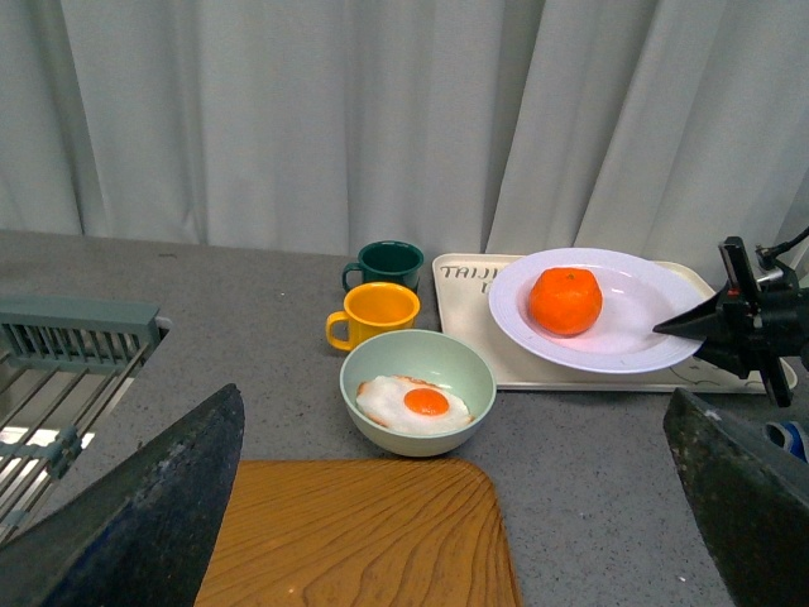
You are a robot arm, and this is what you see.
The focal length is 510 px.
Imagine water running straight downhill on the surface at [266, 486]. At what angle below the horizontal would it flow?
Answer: approx. 1 deg
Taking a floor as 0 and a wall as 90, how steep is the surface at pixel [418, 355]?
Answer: approx. 62 deg
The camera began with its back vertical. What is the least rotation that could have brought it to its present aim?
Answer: approx. 32 deg
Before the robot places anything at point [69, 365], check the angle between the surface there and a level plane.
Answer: approx. 11 deg
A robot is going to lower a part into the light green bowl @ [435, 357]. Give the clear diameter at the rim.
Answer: approx. 12.7 centimeters
